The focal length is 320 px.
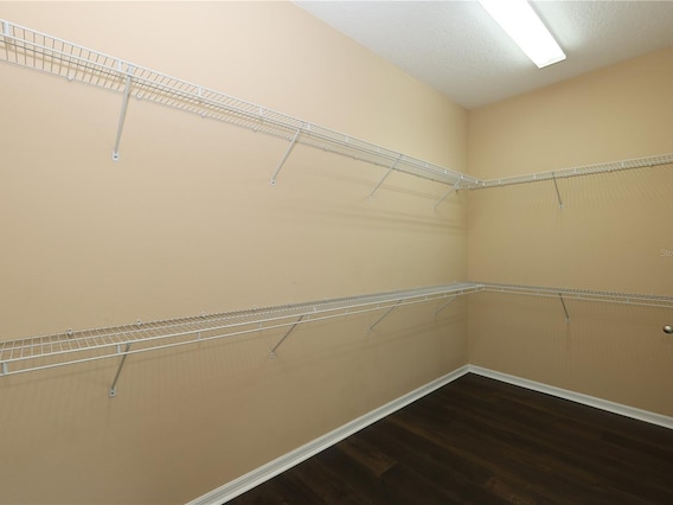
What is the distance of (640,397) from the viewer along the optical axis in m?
2.40

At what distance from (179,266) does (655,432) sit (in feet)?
10.2

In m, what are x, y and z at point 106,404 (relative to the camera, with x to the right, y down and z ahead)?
(-0.89, 0.59, 1.21)

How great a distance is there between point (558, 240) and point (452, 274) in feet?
2.85

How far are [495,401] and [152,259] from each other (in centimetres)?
268

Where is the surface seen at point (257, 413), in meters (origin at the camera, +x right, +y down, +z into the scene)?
(-0.41, 0.83, 1.66)

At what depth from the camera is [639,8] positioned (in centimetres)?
192

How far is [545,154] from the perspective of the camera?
9.12 ft

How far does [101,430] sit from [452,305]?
273cm

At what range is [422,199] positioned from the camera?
8.94 ft

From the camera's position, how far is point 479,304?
126 inches

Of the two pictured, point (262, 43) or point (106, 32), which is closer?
point (106, 32)

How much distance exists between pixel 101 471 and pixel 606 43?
3.64 m

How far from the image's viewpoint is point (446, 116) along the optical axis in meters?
2.99

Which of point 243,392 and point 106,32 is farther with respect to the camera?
point 243,392

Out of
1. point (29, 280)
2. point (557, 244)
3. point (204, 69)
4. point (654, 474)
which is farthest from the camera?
point (557, 244)

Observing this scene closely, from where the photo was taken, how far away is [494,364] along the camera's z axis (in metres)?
3.10

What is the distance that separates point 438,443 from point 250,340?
1.38 m

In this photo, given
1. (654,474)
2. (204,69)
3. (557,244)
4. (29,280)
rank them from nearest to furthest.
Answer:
(29,280), (204,69), (654,474), (557,244)

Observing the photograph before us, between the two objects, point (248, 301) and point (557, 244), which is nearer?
point (248, 301)

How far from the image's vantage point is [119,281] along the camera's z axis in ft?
4.04

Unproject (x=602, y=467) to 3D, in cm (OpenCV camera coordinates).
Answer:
(148, 120, 187)

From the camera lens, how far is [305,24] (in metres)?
1.87
